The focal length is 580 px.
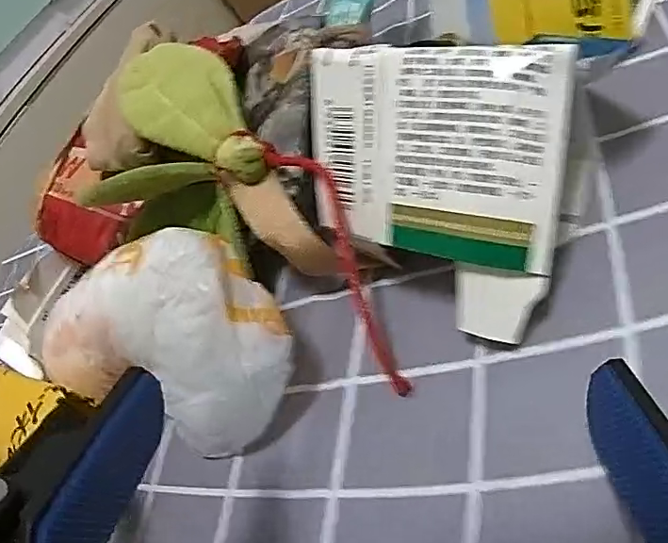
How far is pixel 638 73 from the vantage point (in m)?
0.17

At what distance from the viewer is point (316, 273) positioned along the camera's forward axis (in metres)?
0.18

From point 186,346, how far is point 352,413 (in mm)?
50

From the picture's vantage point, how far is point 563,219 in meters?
0.15

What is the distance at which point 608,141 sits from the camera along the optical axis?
15.9 cm

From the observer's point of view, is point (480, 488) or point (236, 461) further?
point (236, 461)

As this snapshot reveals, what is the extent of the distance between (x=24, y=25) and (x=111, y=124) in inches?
31.15

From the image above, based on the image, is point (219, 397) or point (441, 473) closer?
point (441, 473)

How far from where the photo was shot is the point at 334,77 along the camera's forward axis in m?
0.16

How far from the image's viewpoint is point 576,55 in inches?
4.93

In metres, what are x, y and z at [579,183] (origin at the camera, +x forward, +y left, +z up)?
(0.157, -0.071, 0.025)

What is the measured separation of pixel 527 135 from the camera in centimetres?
12.9

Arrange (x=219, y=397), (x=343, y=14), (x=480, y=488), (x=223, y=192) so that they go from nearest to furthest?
(x=480, y=488) < (x=219, y=397) < (x=223, y=192) < (x=343, y=14)

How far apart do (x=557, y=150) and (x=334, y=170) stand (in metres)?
0.07

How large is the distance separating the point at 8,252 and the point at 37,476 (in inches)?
26.85

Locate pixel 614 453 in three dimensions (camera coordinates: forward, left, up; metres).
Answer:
(0.095, -0.051, -0.035)

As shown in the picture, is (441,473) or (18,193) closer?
(441,473)

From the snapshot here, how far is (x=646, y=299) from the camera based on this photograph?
0.410ft

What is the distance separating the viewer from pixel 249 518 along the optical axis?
15.6 centimetres

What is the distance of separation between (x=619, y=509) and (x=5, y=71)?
3.112ft

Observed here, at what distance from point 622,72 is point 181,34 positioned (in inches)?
37.75

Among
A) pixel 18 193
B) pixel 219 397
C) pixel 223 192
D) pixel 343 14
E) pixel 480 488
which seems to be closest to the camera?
pixel 480 488

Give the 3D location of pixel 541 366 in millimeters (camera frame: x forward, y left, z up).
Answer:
(132, -49, -23)
